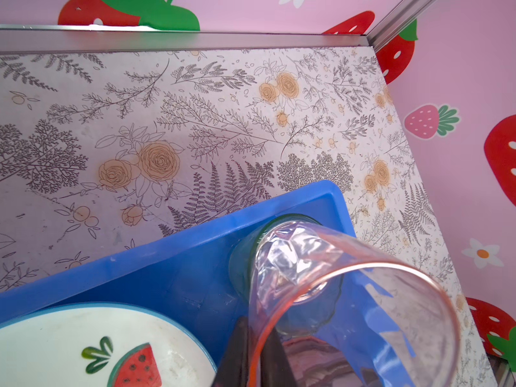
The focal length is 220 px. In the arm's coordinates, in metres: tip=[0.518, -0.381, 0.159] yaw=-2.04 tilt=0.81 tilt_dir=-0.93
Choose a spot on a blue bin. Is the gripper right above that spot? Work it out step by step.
Blue bin: pixel (168, 276)
Spot straight below the gripper: (193, 290)
Error right in the picture ≈ -0.025 m
Error up in the picture ≈ 0.013 m
Picture right, in the arm's axes = (cos(yaw), sin(yaw)) = (cos(-2.04), sin(-2.04)) = (-0.452, -0.892)
Picture up, in the arm's axes = (-sin(yaw), cos(yaw)) = (0.892, -0.452)
Move = error right × picture right + error up × picture up = -0.025 × (-0.452, -0.892) + 0.013 × (0.892, -0.452) = (0.023, 0.016) m
Target = tip + move = (0.518, -0.381) + (0.023, 0.016) = (0.541, -0.365) m
Length of the move = √(0.023² + 0.016²) = 0.028 m
Lined up (within 0.02 m)? 0.028 ≥ 0.02, so no
